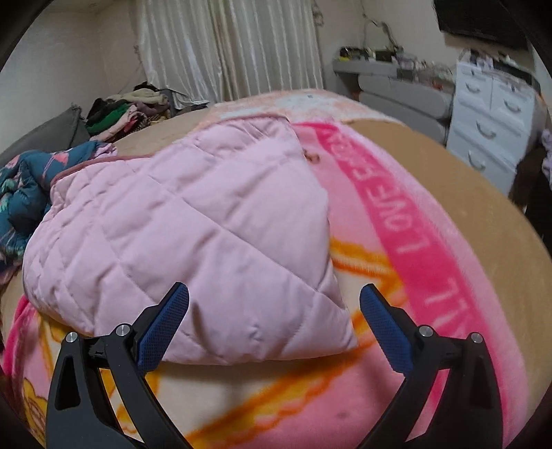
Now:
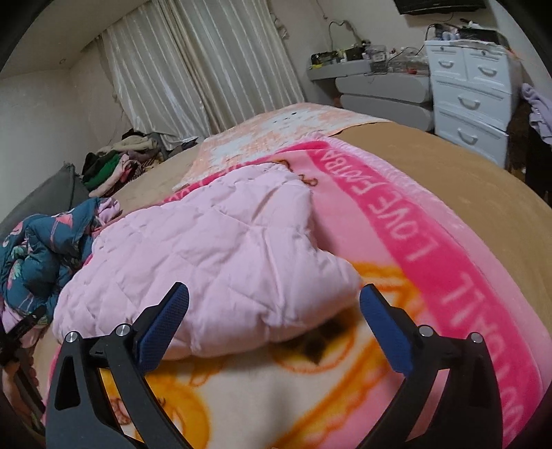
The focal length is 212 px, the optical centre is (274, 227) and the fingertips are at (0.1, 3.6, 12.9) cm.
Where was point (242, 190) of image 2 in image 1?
[243, 154]
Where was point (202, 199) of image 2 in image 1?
[203, 157]
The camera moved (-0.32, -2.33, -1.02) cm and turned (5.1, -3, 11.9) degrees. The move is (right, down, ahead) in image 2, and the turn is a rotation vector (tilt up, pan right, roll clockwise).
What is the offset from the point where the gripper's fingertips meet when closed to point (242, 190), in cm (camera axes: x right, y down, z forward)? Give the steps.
In image 1: (243, 154)
Lens distortion: too large to triangulate
Depth by eye ≈ 27.4 cm
Right of the camera ≈ -4.3 cm
Down from the camera ≈ -4.8 cm
From the fingertips = (right, down, depth) - fingertips = (-4.3, -4.8, 27.4) - (0.1, 3.6, 12.9) = (-4.4, -8.4, 14.5) cm
Would closing now pinch that exact spot? no
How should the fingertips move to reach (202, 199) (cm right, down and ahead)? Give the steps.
In image 1: (203, 157)
Lens distortion: too large to triangulate
Depth by eye ≈ 28.6 cm
Right of the camera ≈ -10.2 cm
Down from the camera ≈ -4.0 cm
From the fingertips = (right, down, depth) - fingertips = (-10.2, -4.0, 28.6) - (0.1, 3.6, 12.9) = (-10.3, -7.6, 15.7) cm
Would closing now pinch that exact spot? no
